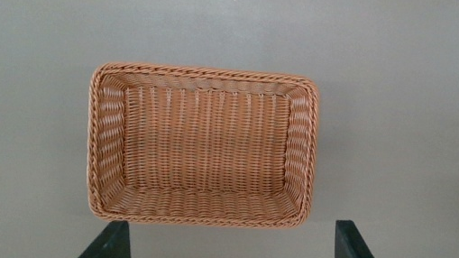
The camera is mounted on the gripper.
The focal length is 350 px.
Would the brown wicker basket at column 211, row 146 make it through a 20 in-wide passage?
Yes.
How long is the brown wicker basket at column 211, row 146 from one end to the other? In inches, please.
13.5 in.
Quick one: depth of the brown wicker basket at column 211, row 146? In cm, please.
59.6 cm.
